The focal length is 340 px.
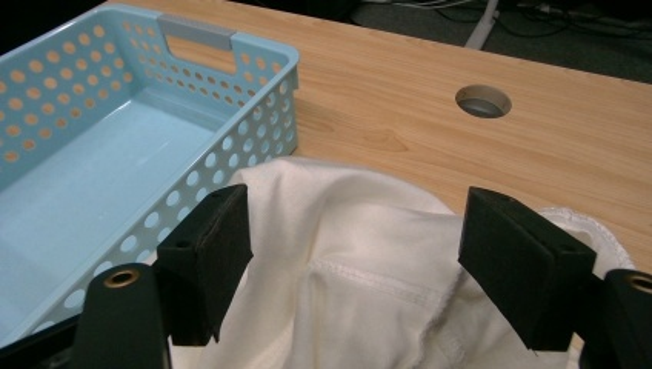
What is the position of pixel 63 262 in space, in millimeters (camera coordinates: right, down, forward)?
(-184, 55, 233)

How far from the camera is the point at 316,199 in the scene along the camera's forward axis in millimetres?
126

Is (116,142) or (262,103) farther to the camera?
(116,142)

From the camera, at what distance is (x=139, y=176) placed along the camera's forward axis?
27.8 centimetres

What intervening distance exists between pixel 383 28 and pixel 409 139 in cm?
150.6

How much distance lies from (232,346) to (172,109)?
276 millimetres

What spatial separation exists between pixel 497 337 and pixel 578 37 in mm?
1924

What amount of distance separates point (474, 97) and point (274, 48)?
0.215m

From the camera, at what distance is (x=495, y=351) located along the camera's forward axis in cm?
11.7

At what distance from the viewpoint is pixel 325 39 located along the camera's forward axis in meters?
0.397

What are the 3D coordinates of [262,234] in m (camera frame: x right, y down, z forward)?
(-0.022, 0.017, 0.116)

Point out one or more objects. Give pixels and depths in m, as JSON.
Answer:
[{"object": "crumpled white cloth", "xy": [362, 269], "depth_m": 0.118}]

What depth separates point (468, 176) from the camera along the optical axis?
0.262 meters

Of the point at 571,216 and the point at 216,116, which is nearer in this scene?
the point at 571,216

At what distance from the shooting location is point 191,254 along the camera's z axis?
6.5cm

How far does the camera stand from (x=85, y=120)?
1.015 feet

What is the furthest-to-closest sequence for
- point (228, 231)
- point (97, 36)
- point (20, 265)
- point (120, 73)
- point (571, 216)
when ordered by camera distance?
point (120, 73) → point (97, 36) → point (20, 265) → point (571, 216) → point (228, 231)

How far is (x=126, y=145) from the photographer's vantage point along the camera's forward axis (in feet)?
0.986
